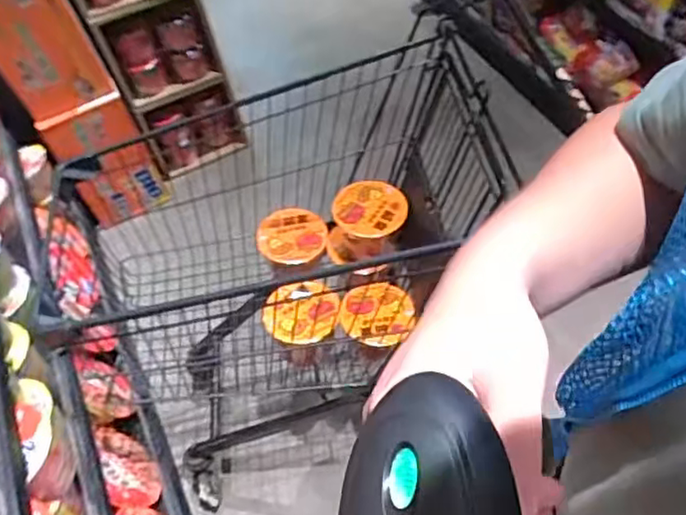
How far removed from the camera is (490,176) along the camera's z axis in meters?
0.85

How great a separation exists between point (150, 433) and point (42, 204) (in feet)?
2.11

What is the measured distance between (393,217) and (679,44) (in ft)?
3.09

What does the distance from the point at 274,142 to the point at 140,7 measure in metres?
0.46

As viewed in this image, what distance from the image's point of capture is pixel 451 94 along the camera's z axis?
3.156 feet

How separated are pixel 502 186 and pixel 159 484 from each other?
991mm

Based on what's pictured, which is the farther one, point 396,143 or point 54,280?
point 54,280

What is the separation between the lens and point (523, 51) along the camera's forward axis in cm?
183.9

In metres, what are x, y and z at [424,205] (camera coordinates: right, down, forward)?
(0.147, -0.094, 1.126)

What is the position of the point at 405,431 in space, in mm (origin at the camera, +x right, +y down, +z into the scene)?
(22, 60, 219)

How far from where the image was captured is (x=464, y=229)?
0.93 meters

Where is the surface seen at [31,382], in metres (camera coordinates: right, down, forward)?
(-0.506, 0.204, 1.087)

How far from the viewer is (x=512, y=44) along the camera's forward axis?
182.7 centimetres

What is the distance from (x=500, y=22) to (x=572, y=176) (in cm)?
161.3

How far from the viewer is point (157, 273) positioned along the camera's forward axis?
129.8cm

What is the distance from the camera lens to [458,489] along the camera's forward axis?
0.681ft

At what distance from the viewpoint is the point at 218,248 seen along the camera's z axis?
4.296 feet

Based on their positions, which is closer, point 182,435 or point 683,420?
point 683,420

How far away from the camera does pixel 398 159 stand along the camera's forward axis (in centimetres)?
126.2

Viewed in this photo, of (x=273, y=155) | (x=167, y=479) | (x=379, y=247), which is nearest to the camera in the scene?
(x=379, y=247)

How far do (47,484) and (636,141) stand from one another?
0.92 m

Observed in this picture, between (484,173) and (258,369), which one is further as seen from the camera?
(258,369)

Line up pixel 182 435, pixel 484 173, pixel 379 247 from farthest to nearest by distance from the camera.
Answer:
1. pixel 182 435
2. pixel 379 247
3. pixel 484 173
